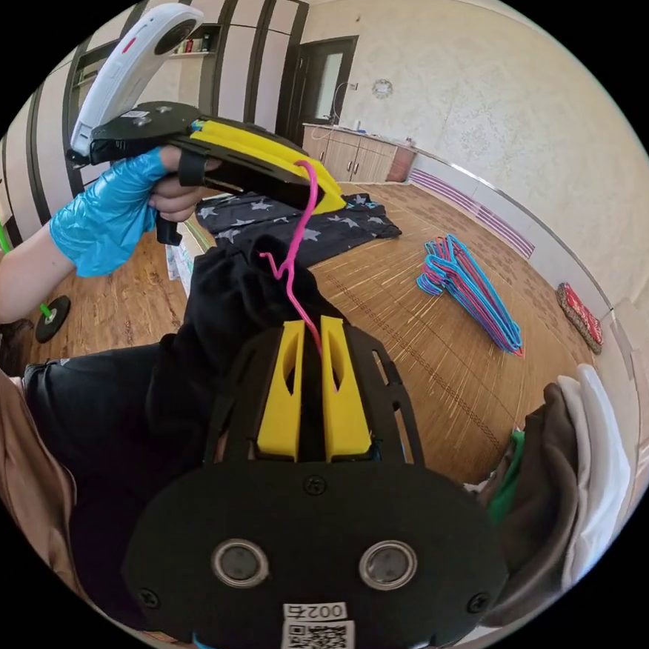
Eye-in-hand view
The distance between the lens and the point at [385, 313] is 16 in.
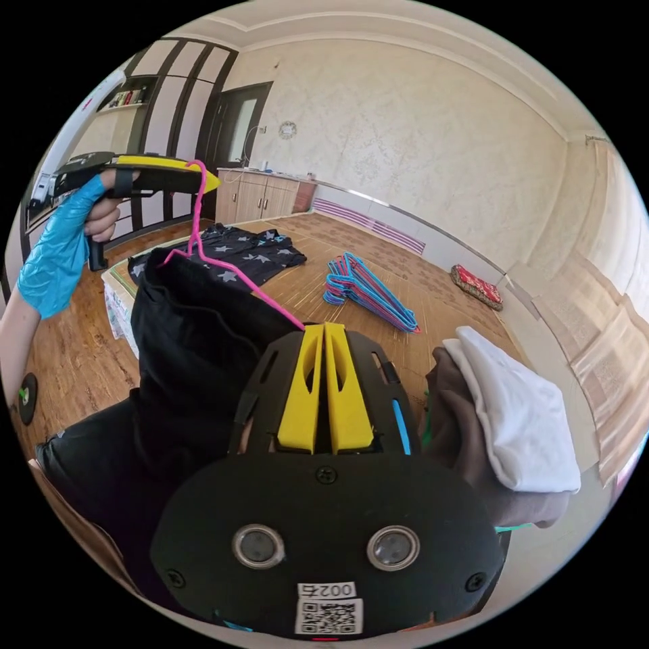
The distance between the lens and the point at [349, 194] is 66 in.
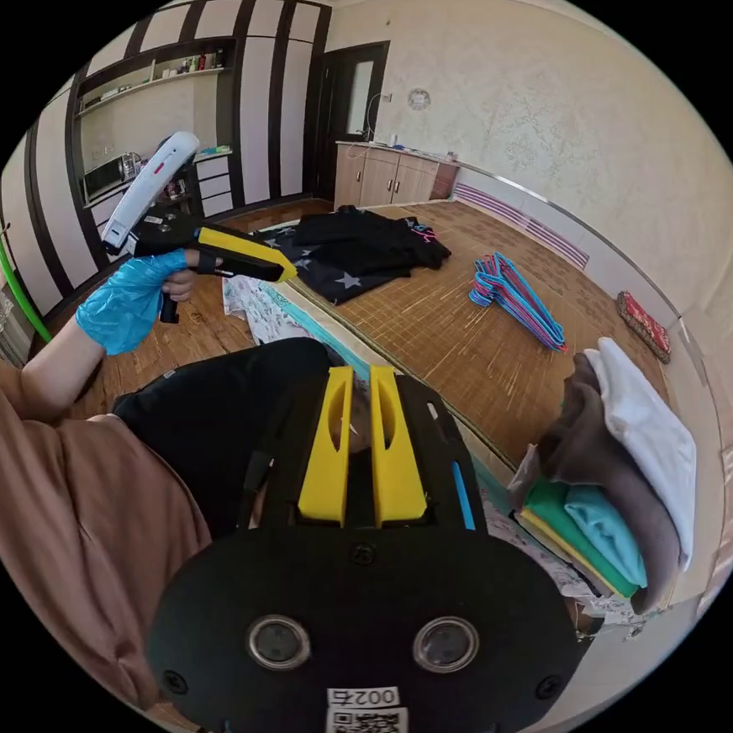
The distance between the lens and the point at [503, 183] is 54 in.
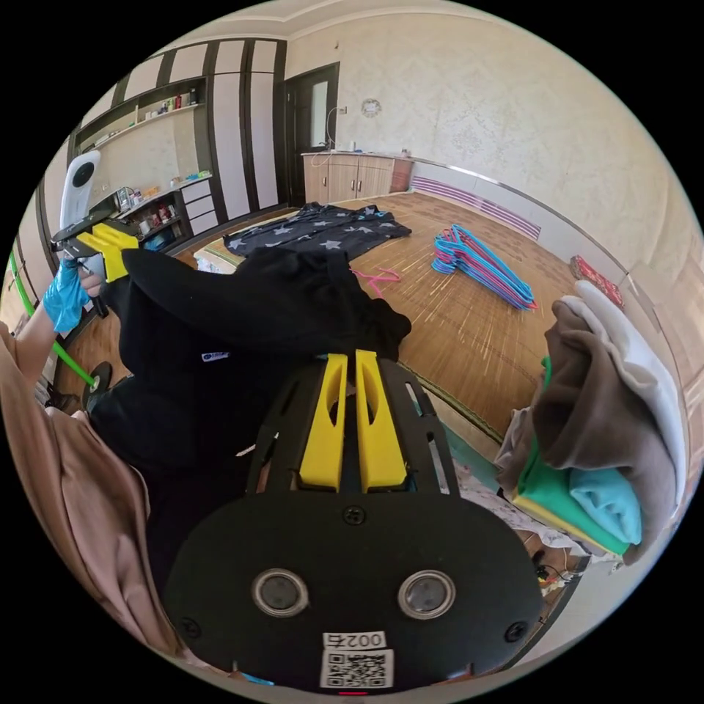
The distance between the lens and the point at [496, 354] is 15 in.
